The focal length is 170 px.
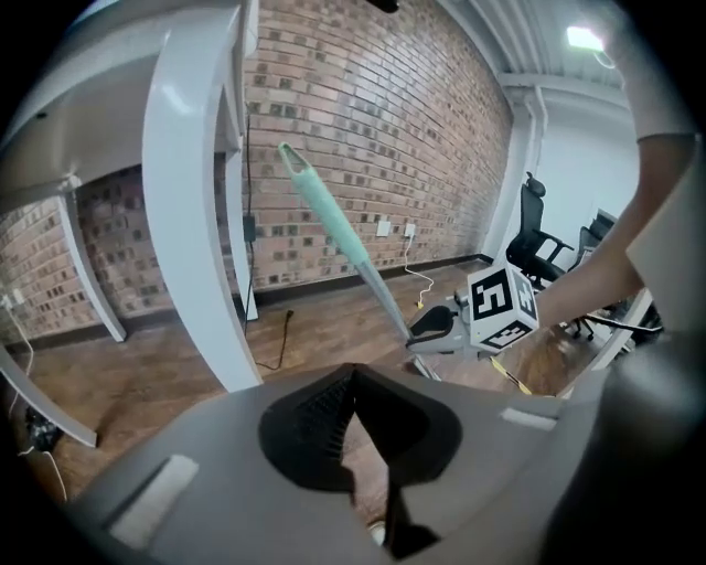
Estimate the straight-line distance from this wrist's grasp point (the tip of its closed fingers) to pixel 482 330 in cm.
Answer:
14.1

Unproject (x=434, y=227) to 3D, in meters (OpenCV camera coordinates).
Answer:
(0.686, -0.452, 1.263)

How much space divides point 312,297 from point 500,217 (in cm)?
280.6

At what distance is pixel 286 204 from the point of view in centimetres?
64.1

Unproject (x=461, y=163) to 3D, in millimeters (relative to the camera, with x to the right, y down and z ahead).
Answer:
(935, -1006, 1080)

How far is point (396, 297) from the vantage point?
1043 millimetres

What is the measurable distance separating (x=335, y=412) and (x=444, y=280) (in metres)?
1.529

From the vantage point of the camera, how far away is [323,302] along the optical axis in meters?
0.905

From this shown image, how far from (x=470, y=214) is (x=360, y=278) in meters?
1.512

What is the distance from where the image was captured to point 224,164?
435mm

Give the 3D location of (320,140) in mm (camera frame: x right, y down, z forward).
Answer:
(-130, -596, 569)

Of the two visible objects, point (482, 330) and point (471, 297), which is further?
point (471, 297)

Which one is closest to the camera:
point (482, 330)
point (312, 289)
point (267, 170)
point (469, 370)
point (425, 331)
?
point (482, 330)

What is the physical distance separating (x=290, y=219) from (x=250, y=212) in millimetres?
170

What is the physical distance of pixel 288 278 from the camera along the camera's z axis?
817 mm

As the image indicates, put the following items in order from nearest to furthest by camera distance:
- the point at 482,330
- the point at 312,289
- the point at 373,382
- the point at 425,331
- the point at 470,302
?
1. the point at 373,382
2. the point at 482,330
3. the point at 470,302
4. the point at 425,331
5. the point at 312,289

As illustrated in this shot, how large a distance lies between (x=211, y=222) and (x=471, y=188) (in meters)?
1.992

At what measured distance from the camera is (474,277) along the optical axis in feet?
0.613

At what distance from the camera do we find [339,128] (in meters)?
0.572

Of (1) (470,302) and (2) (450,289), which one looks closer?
(1) (470,302)

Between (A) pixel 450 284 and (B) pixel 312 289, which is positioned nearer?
(B) pixel 312 289

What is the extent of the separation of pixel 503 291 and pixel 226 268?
86.5cm

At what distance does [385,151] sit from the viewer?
73.5cm

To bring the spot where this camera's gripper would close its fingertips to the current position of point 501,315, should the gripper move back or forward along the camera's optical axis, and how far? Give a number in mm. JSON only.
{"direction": "forward", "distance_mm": 24}

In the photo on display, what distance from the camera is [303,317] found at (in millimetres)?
786

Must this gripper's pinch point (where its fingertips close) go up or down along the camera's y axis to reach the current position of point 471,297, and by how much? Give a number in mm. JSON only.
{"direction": "up", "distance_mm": 34}

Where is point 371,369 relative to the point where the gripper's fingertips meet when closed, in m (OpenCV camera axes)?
(0.004, 0.001, -0.014)
